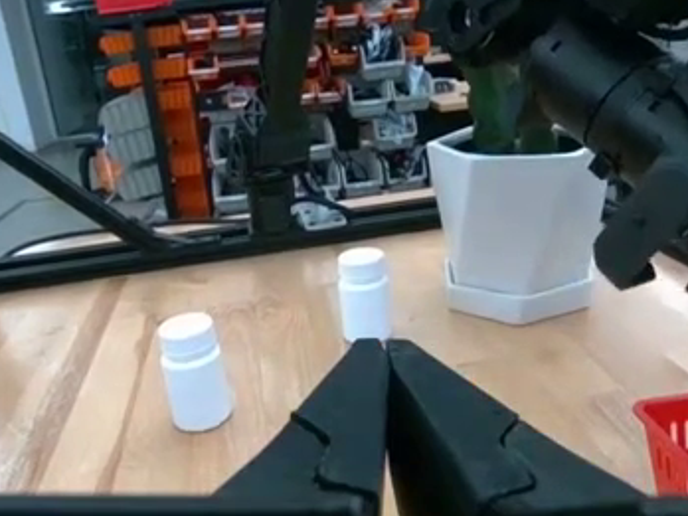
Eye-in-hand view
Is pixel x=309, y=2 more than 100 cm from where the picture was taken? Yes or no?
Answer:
no
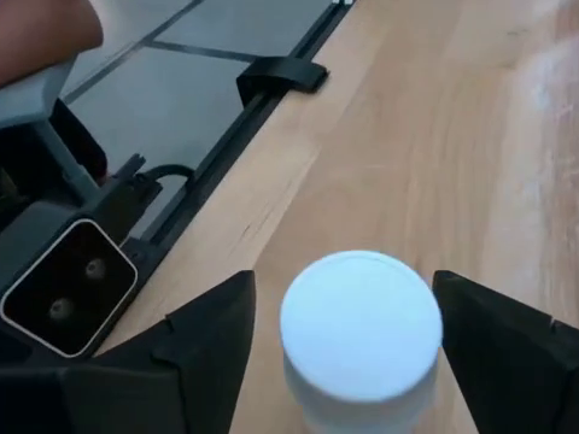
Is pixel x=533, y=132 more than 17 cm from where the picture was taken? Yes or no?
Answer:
yes
